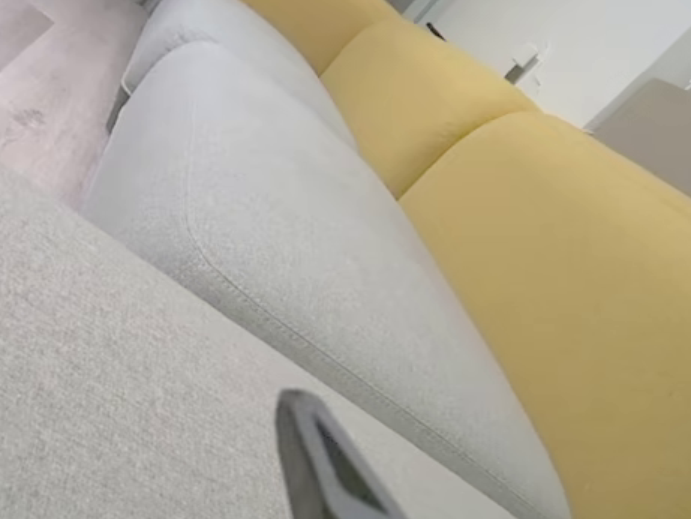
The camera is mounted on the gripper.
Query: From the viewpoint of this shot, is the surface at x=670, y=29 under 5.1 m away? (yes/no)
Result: Yes
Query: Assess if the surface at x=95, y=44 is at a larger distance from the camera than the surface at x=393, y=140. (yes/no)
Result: Yes
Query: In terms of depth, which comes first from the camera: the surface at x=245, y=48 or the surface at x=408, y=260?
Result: The surface at x=408, y=260
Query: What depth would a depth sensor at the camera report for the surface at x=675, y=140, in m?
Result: 1.81 m
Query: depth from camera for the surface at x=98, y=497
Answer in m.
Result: 0.22 m
